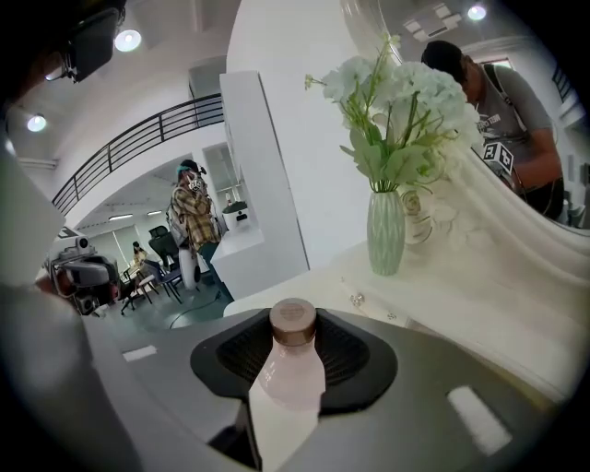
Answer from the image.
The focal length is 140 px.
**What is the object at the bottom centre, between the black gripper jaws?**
A pale bottle with a brownish cap

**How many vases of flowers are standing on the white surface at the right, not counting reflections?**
There is one vase of flowers.

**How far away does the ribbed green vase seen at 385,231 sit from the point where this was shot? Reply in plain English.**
Maybe 7.0 inches.

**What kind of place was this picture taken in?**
It is a large indoor room with white walls, ceiling lights and a railed upper level.

